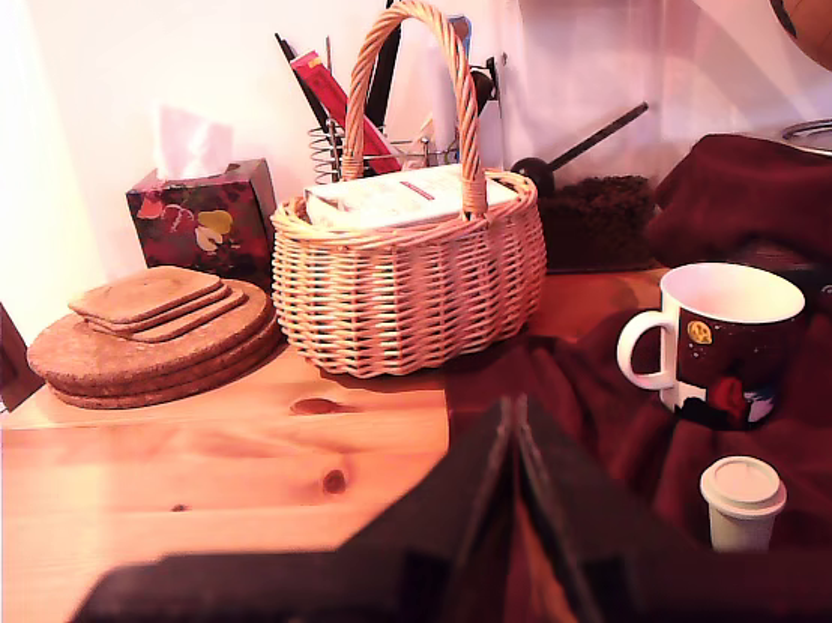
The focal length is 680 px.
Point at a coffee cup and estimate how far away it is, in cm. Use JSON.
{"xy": [723, 374], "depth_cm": 39.5}
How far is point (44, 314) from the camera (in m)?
0.81
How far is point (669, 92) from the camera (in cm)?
71.1
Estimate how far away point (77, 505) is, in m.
0.40
